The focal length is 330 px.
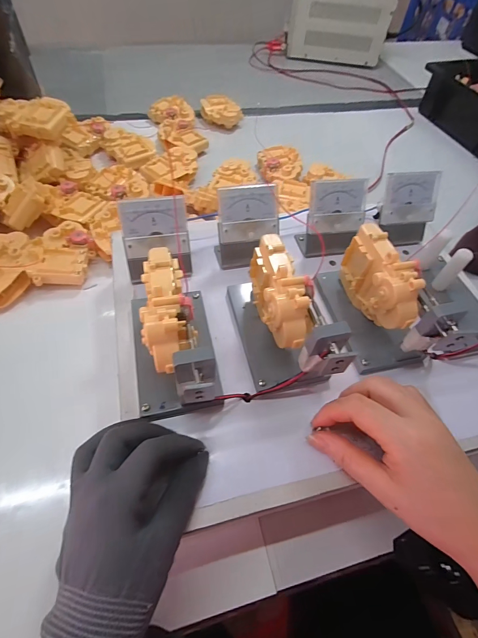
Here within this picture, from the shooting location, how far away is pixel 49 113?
46.7cm

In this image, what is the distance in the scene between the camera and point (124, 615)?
0.595 feet

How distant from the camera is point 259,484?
25.4 centimetres

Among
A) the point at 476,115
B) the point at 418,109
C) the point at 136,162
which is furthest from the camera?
the point at 418,109

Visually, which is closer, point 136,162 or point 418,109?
point 136,162

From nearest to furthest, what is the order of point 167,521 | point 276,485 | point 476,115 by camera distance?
point 167,521, point 276,485, point 476,115

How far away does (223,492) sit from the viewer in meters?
0.246

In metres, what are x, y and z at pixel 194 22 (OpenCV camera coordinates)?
(-0.166, -1.103, 1.238)

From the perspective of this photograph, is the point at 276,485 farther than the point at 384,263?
No

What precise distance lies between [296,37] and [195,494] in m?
1.123

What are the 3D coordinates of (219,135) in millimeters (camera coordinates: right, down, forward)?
(-39, -370, 671)

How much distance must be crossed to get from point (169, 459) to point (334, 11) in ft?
3.665

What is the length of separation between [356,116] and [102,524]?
29.63 inches

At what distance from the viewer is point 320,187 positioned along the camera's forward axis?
1.176 feet

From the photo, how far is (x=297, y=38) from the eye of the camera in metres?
0.901

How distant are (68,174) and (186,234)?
303 millimetres

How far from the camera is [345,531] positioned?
0.953 ft

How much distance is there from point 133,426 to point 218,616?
0.552 ft

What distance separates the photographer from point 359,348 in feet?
1.037

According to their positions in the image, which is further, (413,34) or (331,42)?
(413,34)

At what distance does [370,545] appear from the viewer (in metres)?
0.281

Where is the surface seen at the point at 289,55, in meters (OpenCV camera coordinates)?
(0.143, -0.740, 0.934)

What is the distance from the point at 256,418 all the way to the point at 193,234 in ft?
0.820
